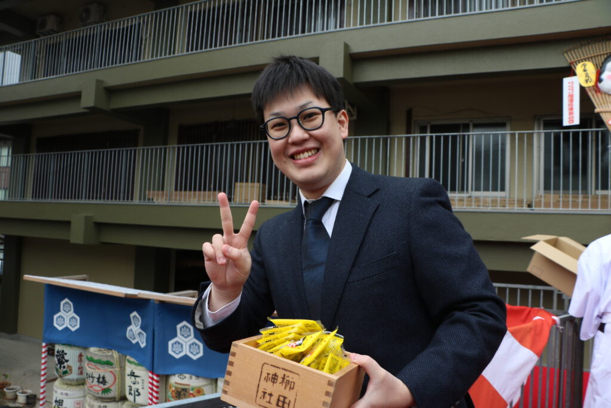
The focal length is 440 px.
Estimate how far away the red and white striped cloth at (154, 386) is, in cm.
393.6
